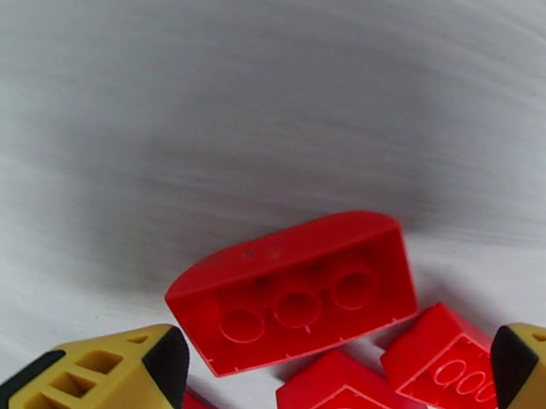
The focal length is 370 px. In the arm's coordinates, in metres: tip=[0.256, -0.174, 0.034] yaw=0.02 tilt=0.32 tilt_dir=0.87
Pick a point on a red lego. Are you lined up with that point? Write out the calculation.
Red lego: pixel (285, 295)
Where the gripper would land: (333, 352)
Error right in the picture ≈ -0.012 m
Error up in the picture ≈ 0.019 m
Picture right, in the arm's axes = (cos(yaw), sin(yaw)) = (cos(0.02), sin(0.02)) = (1.000, 0.020)
Picture up, in the arm's axes = (-sin(yaw), cos(yaw)) = (-0.020, 1.000)
Move = error right · picture right + error up · picture up = -0.012 · (1.000, 0.020) + 0.019 · (-0.020, 1.000) = (-0.012, 0.019) m
New position = tip + move = (0.256, -0.174) + (-0.012, 0.019) = (0.244, -0.155) m
Length of the move = √((-0.012)² + 0.019²) = 0.022 m
Lined up (within 0.02 m)? 0.022 ≥ 0.02, so no
